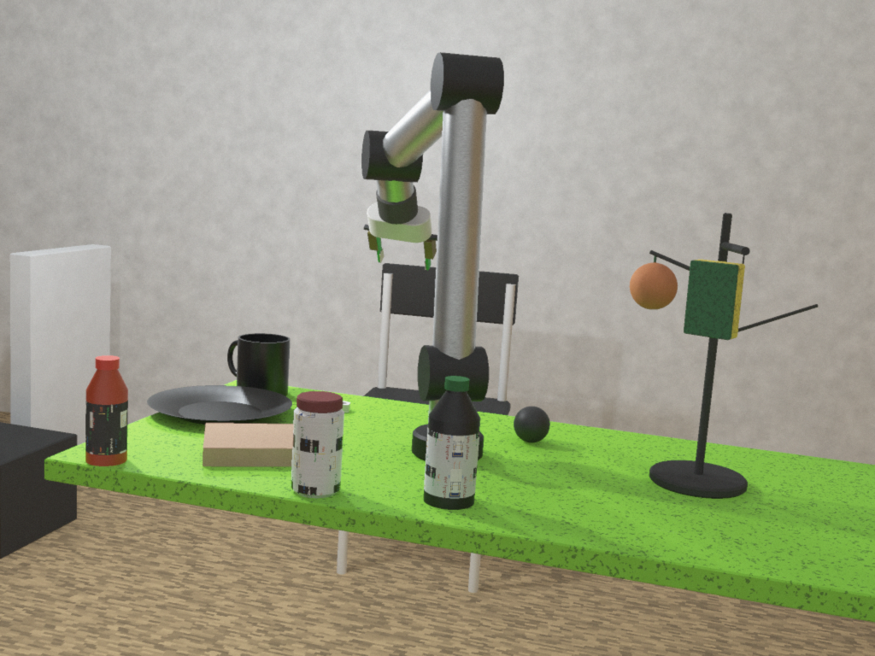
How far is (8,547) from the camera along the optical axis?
2854 mm

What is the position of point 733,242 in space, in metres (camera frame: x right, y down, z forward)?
(1.065, -0.309, 3.655)

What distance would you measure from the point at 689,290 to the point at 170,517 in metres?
2.39

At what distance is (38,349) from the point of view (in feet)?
10.43

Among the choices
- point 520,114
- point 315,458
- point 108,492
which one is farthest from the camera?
point 520,114

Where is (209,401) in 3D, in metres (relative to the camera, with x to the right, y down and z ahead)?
(-0.376, 0.122, 1.677)

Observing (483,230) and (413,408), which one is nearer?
(413,408)

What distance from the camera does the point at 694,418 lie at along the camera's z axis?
12.394 ft

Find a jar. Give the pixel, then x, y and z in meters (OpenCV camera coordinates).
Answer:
(317, 444), at (-0.147, 0.143, 1.244)

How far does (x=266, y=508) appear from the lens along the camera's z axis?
1.26 meters

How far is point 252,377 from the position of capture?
5.663 feet

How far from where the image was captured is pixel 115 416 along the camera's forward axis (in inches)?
52.16

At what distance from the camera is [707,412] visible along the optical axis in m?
1.40

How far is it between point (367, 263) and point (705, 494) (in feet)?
8.77

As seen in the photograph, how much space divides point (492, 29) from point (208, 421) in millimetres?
2542

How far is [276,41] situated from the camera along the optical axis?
12.615ft

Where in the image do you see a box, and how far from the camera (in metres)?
[248,445], 1.374 metres

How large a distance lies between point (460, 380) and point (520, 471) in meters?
0.24

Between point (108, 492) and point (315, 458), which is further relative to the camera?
point (108, 492)
